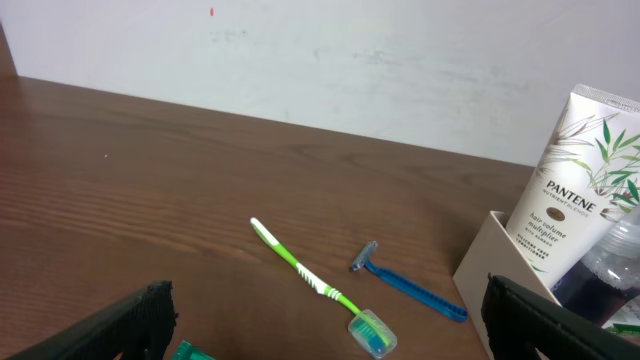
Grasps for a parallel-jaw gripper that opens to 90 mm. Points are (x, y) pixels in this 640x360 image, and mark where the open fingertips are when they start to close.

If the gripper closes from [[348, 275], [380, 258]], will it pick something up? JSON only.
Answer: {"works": false, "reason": "slips"}

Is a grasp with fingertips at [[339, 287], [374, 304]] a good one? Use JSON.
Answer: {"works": false, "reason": "misses"}

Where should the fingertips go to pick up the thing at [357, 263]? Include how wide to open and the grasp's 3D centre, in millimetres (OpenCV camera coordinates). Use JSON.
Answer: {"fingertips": [[353, 255], [383, 270]], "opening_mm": 35, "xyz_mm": [47, 86, 339]}

